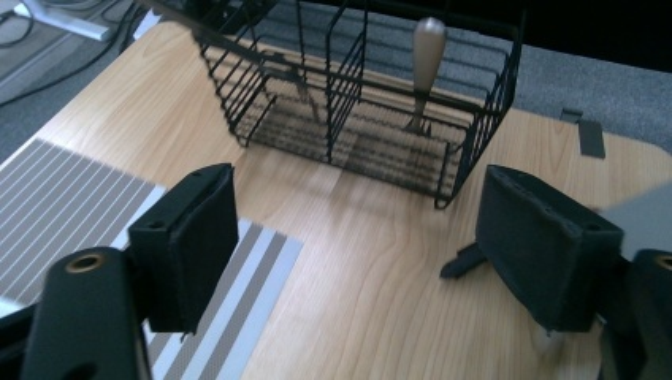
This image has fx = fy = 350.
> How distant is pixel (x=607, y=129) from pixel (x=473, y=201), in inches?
~47.0 in
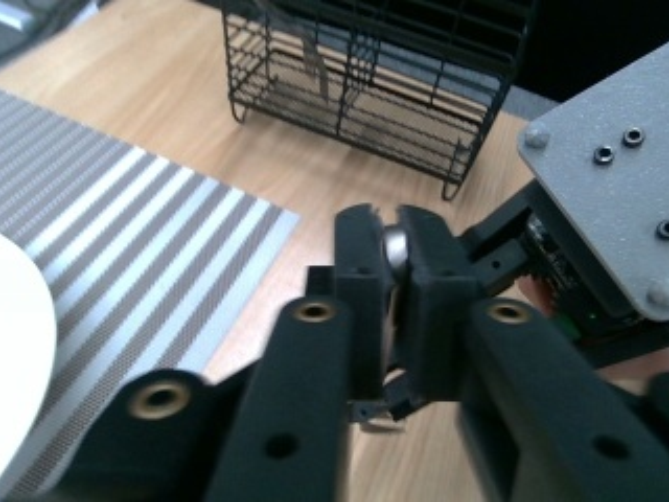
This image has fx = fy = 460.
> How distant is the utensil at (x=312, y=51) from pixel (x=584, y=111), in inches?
~11.5 in
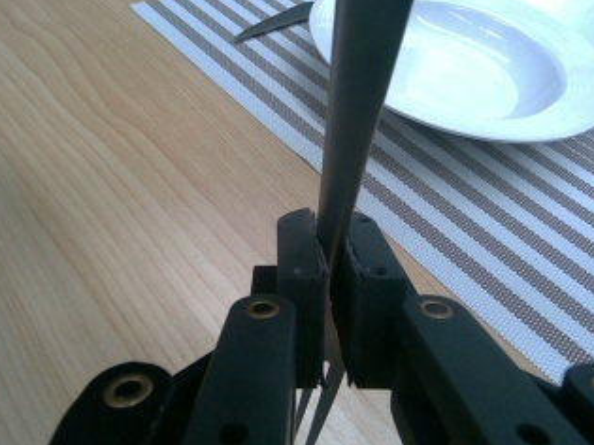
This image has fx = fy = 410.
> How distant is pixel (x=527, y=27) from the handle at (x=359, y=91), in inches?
~13.7 in
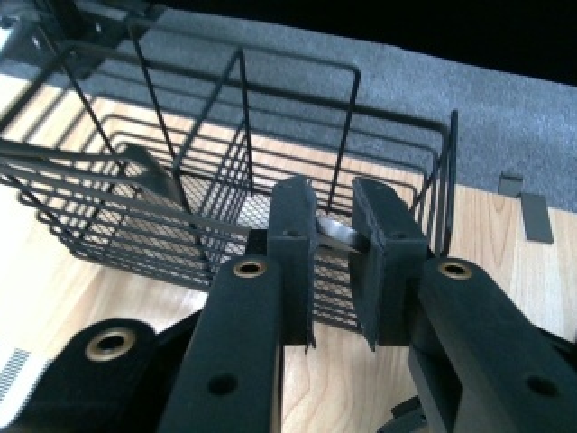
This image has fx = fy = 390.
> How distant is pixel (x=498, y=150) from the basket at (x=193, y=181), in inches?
~45.5 in
